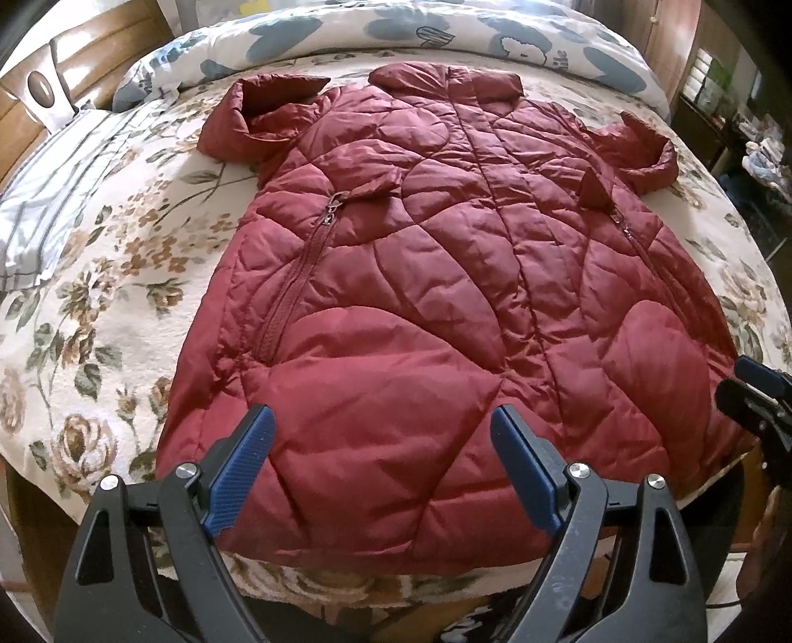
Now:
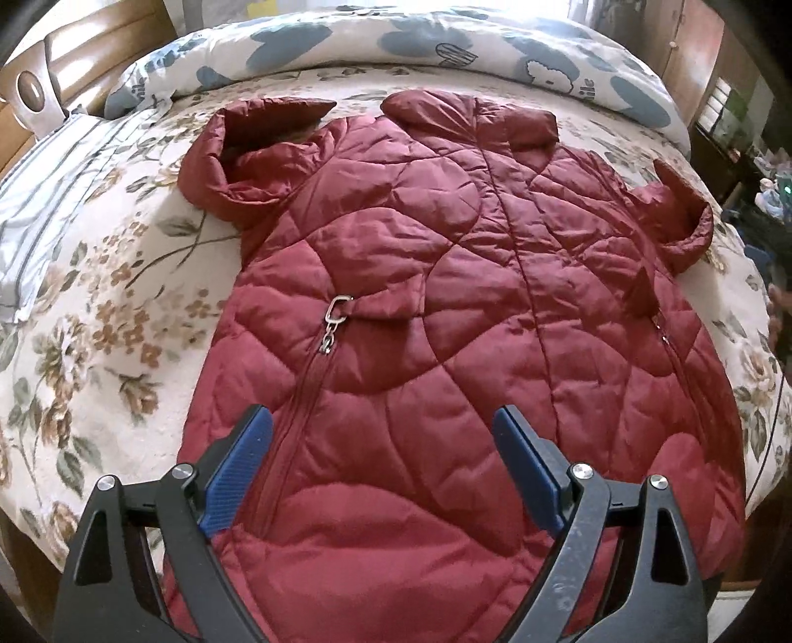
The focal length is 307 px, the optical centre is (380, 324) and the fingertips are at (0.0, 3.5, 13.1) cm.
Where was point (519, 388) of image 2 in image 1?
[481, 236]
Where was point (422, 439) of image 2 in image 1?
[403, 266]
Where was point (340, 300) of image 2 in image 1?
[339, 194]
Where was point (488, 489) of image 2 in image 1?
[464, 303]
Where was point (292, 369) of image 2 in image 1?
[301, 237]
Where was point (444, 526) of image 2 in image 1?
[428, 335]
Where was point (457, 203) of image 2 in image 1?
[428, 133]
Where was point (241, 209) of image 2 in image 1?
[259, 148]
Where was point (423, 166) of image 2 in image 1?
[402, 113]
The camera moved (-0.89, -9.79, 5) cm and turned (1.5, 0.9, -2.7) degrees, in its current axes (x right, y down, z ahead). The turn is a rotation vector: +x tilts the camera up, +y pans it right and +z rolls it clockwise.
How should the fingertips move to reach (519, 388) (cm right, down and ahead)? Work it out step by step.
Match in image 1: (481, 236)
Lens distortion: too large to triangulate
Depth ≈ 17.5 cm
Right of the camera ≈ 8.7 cm
Down from the camera ≈ 4.0 cm
Offset = (right, down, depth) − fingertips = (8.7, 4.0, 17.5) − (0.0, 3.5, 13.1) = (8.7, 0.5, 4.4) cm
Would closing now pinch that exact spot? no
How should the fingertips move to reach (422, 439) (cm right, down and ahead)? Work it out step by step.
Match in image 1: (403, 266)
Lens distortion: small
Corrected for the turn = (403, 266) rotated by (-1.5, -0.9, 2.7) degrees = (401, 275)
Disparity in y = 275 − 439 = -164 px
Pixels from centre = 275 − 324 = -49 px
Depth = (focal length × move down − pixels from centre × move ahead) / disparity = (307 × (-9.79) − (-49) × 5) / (-164) = (-3005.53 − (-245)) / (-164) = -2760.53 / (-164) = 16.8 cm
Right of the camera ≈ 2.4 cm
Down from the camera ≈ 6.7 cm
Offset = (right, down, depth) − fingertips = (2.4, 6.7, 16.8) − (0.0, 3.5, 13.1) = (2.4, 3.2, 3.7) cm
Would closing now pinch that exact spot? no
